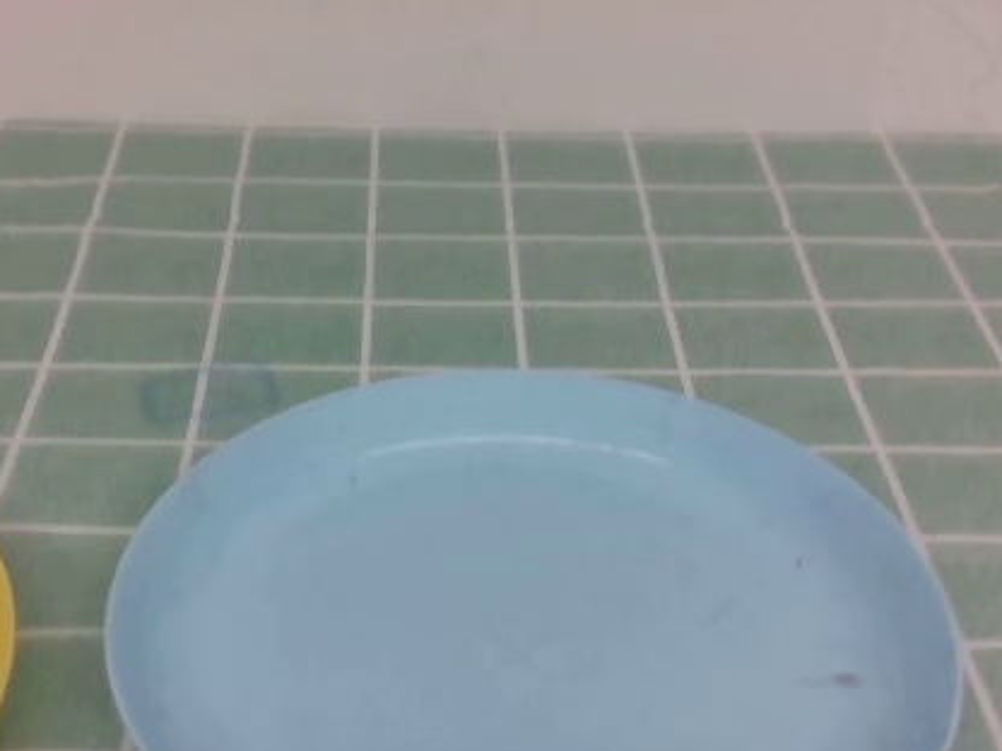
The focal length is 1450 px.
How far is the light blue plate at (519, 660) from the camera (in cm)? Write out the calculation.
Real size ≈ 18.7 cm
Edge pixels: (106, 636), (959, 686)
Size in pixels = √((959 − 106)² + (686 − 636)²) = 854 px
Depth = focal length × real size ÷ size in pixels = 1450 × 18.7 ÷ 854 = 31.8 cm
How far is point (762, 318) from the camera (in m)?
0.448
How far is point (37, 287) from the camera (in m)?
0.458
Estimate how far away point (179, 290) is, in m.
0.458
